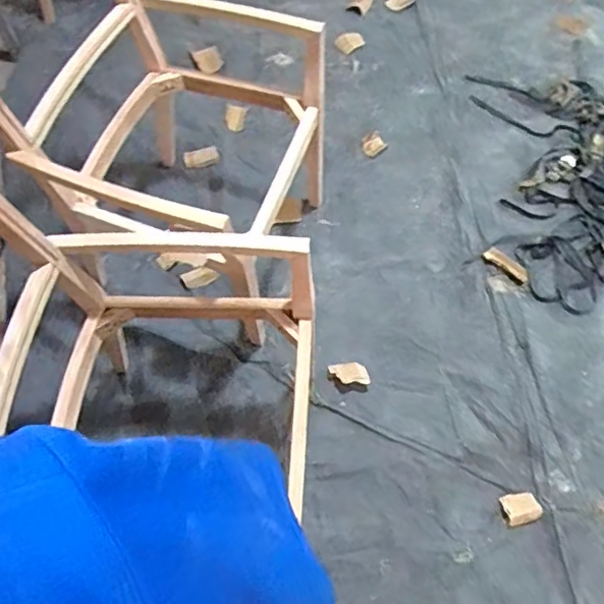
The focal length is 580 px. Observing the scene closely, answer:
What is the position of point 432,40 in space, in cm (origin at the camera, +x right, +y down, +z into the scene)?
(46.4, -93.3, 202.2)

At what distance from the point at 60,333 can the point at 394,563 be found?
100.3 centimetres

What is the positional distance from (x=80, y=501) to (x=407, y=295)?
1479mm

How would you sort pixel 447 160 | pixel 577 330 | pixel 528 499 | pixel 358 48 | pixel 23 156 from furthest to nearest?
pixel 358 48 → pixel 447 160 → pixel 577 330 → pixel 528 499 → pixel 23 156

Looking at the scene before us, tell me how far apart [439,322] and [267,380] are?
0.497m

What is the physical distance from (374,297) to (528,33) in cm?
120.5

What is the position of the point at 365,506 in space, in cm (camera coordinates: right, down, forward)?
(15.0, 48.7, 140.6)

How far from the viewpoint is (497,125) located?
1876 mm

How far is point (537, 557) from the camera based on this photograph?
1.347 m

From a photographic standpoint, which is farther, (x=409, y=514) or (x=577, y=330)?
(x=577, y=330)

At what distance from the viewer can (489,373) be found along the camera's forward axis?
1.522m

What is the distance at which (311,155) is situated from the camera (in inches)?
61.84

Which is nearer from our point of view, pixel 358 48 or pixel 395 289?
pixel 395 289

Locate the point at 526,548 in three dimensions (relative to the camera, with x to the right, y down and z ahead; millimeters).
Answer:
(507, 557, 1354)

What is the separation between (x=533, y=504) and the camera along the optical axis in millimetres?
1378

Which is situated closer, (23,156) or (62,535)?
(62,535)

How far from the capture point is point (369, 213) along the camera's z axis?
1.786 metres

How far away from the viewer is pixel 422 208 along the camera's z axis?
1.763 metres

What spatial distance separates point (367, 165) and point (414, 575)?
1.162 meters

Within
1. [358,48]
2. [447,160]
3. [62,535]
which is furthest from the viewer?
[358,48]

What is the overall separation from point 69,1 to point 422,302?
1685 mm

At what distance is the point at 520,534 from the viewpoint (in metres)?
1.367

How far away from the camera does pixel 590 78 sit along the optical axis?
6.402 ft
